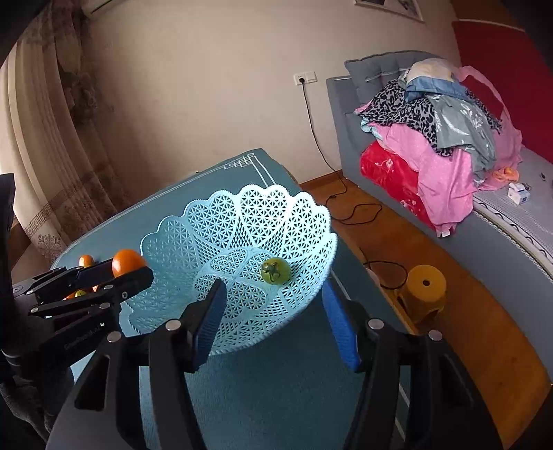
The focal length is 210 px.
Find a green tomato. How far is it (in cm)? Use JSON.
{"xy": [275, 271], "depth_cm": 19.3}
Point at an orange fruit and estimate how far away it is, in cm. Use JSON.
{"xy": [128, 262], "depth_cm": 14.9}
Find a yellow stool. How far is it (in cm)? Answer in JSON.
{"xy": [423, 289], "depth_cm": 66.7}
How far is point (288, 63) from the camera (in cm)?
117.5
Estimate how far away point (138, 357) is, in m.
0.06
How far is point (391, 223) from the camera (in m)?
1.18
